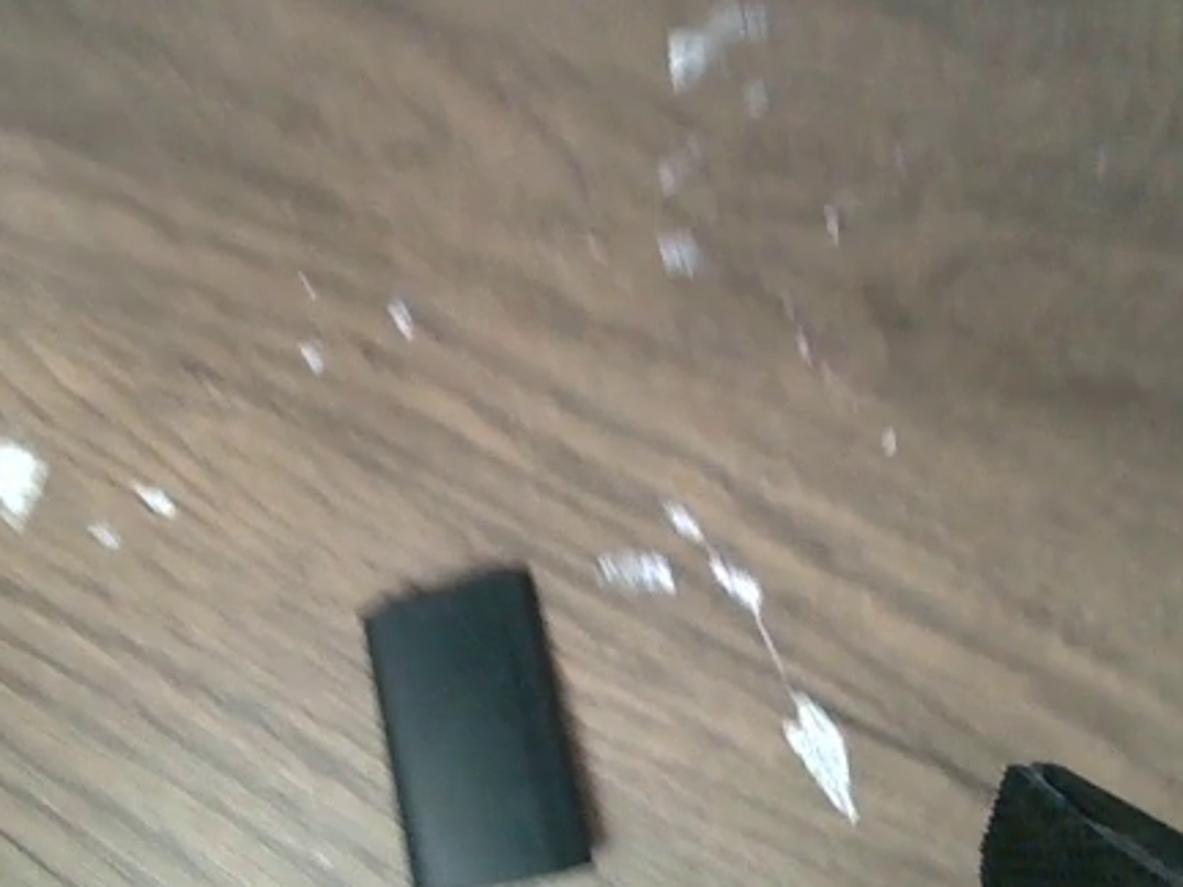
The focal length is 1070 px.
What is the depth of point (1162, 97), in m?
0.201
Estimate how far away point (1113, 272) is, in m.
0.201
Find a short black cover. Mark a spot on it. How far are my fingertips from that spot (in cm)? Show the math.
Where the fingertips would meet: pixel (510, 831), depth ≈ 9.5 cm
Short black cover: pixel (483, 767), depth ≈ 22.1 cm
Ahead = object depth - fingertip depth = 22.1 - 9.5 = 12.6 cm
Right of the fingertips ≈ -0.4 cm
Down from the fingertips ≈ 3.2 cm
Total distance = √(ahead² + right² + down²) = √(12.6² + (-0.4)² + 3.2²) = 13.0 cm
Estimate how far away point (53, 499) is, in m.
0.267
